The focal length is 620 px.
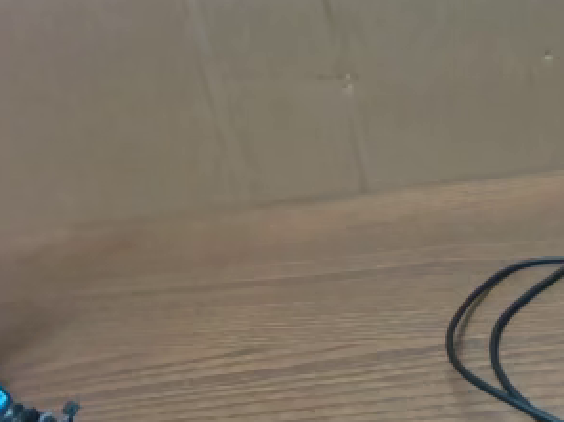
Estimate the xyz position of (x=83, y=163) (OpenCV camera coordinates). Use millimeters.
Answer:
(-227, -56, 763)

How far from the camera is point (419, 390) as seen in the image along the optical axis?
36.5 centimetres

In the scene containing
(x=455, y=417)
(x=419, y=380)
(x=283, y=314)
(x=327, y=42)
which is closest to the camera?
(x=455, y=417)

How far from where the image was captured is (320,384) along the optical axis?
398mm

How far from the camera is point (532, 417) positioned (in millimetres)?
320

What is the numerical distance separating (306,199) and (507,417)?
1.283ft

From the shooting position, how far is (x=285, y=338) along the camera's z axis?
45.7 centimetres

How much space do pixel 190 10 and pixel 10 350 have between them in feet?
1.169

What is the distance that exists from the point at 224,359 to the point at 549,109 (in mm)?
372

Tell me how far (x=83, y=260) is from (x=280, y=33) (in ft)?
1.052

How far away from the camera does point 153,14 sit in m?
0.654

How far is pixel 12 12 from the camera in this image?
2.311 feet

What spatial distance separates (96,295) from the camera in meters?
0.611

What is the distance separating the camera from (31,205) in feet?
2.675

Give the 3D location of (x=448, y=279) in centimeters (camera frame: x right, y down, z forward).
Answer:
(12.8, 5.3, 46.3)

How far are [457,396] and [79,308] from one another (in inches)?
14.76

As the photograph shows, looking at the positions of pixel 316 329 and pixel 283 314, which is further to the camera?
pixel 283 314

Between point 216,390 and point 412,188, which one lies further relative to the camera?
point 412,188

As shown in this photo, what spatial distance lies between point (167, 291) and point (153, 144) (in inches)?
8.21

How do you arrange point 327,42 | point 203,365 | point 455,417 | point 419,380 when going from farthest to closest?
point 327,42 → point 203,365 → point 419,380 → point 455,417

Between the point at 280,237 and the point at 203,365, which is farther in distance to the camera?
the point at 280,237

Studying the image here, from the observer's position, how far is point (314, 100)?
63.6 cm

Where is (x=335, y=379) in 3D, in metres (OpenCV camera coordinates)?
(0.035, 0.108, 0.397)
